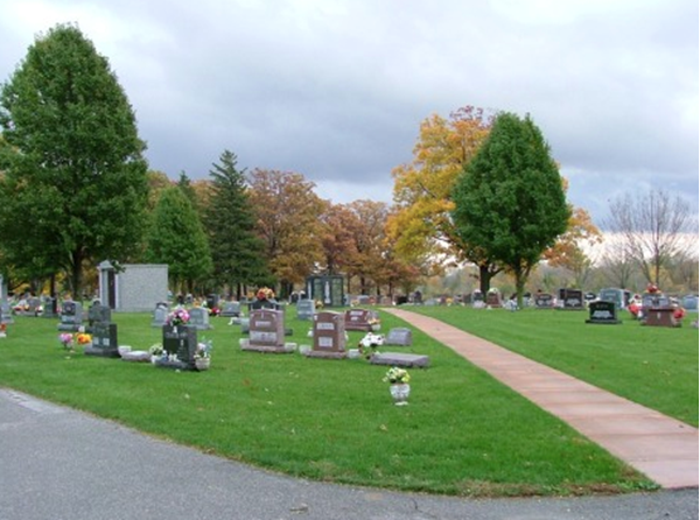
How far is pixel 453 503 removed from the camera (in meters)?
5.89

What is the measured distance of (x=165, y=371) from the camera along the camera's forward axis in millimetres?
13727

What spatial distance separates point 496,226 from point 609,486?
111ft

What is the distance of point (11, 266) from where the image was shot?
1345 inches

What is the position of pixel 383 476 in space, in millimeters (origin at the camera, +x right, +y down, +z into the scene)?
(311, 2027, 6523)

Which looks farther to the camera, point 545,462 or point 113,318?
point 113,318

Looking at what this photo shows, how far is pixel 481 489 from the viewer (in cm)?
612

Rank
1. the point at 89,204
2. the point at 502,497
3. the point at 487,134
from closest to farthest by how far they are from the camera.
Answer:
the point at 502,497 < the point at 89,204 < the point at 487,134

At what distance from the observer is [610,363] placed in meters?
10.3

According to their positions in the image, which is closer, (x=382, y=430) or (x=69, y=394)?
(x=382, y=430)

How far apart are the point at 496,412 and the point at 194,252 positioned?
50.4 meters

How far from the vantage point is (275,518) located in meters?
5.58

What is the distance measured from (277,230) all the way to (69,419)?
58.5 metres

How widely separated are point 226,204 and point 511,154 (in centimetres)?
3118

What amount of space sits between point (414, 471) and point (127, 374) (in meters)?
8.41

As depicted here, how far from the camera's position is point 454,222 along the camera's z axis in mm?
44531

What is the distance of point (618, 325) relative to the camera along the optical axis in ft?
80.3

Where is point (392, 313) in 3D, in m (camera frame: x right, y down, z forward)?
(2.00, 2.49, 32.66)

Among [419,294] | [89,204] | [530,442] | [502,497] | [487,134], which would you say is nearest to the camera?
[502,497]

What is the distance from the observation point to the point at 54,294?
5966cm

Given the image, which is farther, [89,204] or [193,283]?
[193,283]

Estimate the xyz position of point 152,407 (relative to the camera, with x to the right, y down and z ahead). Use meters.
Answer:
(-2.84, 2.12, 9.98)

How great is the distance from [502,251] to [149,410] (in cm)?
3164
